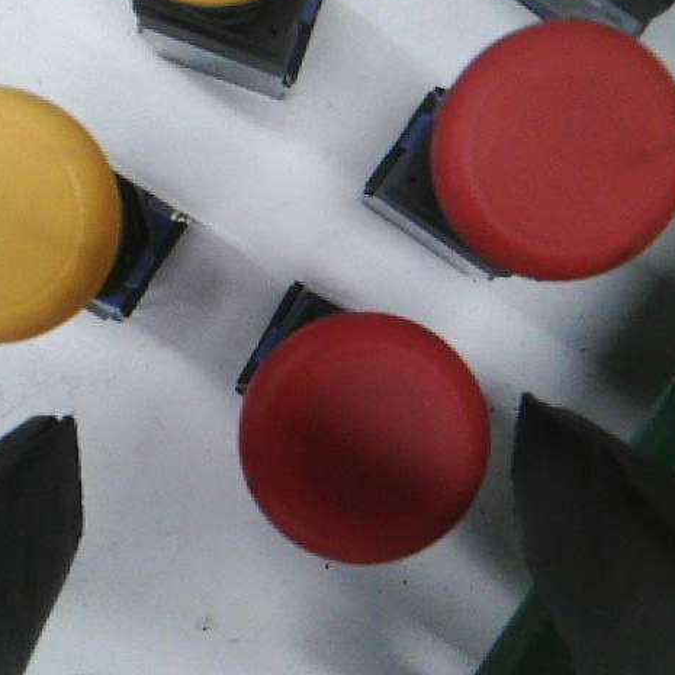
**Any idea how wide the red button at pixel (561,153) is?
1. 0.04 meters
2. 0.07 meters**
1. 0.04 meters

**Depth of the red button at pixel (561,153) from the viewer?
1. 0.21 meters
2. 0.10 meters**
2. 0.10 meters

